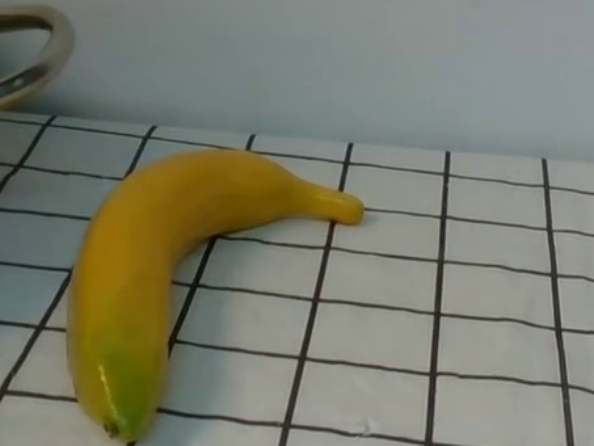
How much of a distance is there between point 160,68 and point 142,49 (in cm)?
1.3

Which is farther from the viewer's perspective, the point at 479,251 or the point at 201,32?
the point at 201,32

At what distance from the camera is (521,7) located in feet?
1.841

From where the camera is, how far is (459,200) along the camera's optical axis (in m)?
0.553

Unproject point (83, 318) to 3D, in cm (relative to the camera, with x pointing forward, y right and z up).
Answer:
(40.3, -7.1, -3.2)

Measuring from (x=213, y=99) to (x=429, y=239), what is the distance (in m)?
0.148

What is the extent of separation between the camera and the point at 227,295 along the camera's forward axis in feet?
1.543

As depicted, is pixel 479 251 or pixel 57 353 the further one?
pixel 479 251

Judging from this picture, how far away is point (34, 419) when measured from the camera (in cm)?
39.9

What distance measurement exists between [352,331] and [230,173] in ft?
0.309

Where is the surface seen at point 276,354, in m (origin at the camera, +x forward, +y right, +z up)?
(0.437, -0.008, -0.049)

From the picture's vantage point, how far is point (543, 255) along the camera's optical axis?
51.1 cm

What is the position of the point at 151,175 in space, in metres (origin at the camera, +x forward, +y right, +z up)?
(0.488, -0.059, 0.019)

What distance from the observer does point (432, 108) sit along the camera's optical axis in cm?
59.3

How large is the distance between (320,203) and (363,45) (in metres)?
0.097

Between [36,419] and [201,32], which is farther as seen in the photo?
[201,32]

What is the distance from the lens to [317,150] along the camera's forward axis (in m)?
0.591

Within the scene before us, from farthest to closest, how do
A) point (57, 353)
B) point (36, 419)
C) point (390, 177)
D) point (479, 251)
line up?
point (390, 177) → point (479, 251) → point (57, 353) → point (36, 419)

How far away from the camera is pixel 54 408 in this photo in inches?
15.95

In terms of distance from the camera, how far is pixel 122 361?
1.265 feet

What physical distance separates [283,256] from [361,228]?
0.043 meters

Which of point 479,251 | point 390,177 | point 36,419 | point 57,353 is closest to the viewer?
point 36,419

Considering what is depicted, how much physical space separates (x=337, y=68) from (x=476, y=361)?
20.2 cm
